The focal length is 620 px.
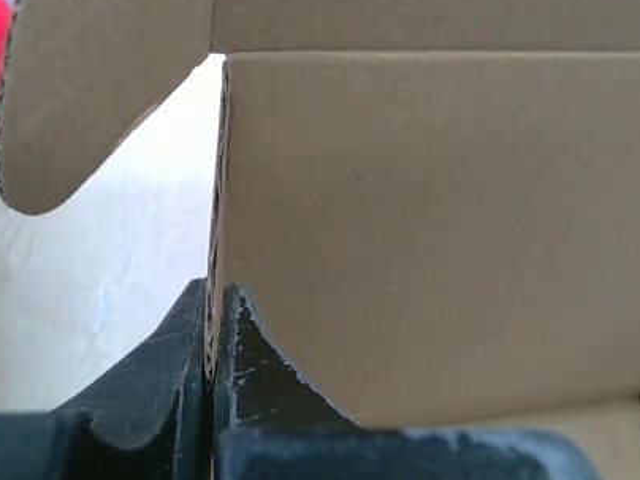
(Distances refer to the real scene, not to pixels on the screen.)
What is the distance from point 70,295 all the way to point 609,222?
10.82 inches

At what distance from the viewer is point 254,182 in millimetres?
136

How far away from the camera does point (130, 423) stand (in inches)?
2.80

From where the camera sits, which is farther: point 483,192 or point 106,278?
point 106,278

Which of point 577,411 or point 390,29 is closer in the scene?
point 390,29

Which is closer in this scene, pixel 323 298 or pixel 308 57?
pixel 308 57

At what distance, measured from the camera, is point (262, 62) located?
0.369 feet

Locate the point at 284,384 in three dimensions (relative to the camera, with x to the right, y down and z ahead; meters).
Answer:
(-0.005, 0.020, 0.089)

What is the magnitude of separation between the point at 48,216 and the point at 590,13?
0.323 metres

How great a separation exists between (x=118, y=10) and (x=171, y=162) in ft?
1.046

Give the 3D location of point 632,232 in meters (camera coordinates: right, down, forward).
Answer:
(0.092, -0.003, 0.192)

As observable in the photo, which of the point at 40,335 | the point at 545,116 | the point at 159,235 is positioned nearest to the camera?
the point at 545,116

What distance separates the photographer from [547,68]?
13.3 centimetres

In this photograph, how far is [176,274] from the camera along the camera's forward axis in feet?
1.184

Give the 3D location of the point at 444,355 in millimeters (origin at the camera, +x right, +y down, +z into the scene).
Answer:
(44, 41, 232)

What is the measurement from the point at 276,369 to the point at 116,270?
282 mm

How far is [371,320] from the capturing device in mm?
197

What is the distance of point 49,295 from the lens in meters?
0.337

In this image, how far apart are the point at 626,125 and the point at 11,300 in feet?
1.012

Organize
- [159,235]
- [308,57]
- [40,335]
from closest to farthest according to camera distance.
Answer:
[308,57]
[40,335]
[159,235]

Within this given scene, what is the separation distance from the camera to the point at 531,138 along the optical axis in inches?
5.82

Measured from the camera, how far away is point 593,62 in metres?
0.135

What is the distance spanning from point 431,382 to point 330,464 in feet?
0.736
